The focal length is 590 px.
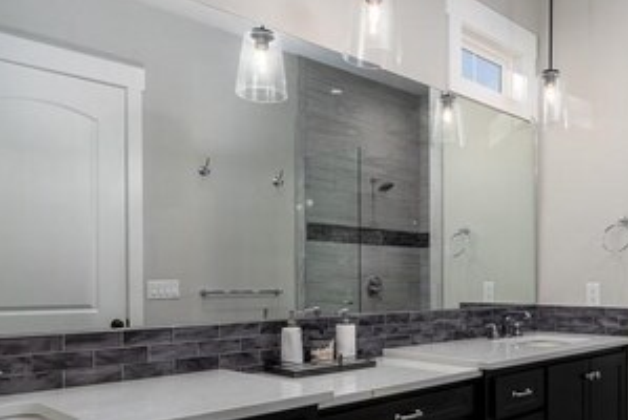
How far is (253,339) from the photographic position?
6.87ft

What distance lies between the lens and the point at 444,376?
74.6 inches

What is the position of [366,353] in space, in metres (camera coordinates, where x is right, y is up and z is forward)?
(0.22, -0.60, 2.41)

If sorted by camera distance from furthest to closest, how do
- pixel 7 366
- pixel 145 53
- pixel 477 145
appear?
pixel 477 145, pixel 145 53, pixel 7 366

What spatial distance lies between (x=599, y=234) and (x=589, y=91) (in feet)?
2.54

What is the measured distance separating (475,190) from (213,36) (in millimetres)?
1450

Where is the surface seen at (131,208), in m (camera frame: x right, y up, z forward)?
(-0.50, -0.01, 1.91)

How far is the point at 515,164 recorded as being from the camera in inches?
125

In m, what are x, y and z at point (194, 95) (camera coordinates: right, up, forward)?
(-0.35, 0.35, 2.09)

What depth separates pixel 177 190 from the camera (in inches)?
78.9

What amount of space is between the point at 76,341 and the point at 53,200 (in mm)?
381

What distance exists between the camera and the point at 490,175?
3.04 metres

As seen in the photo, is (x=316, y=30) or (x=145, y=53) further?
(x=316, y=30)

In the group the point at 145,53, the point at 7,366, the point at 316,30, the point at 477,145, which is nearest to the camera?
the point at 7,366

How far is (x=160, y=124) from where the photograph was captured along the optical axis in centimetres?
200

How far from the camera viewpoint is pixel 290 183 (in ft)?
7.45

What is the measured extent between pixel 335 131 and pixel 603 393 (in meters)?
1.68

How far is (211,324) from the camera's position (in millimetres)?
2014

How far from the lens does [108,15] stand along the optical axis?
196 cm

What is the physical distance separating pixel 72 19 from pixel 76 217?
0.54 meters

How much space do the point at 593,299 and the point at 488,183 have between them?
83cm

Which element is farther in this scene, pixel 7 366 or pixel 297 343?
pixel 297 343

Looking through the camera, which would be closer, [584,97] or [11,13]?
[11,13]
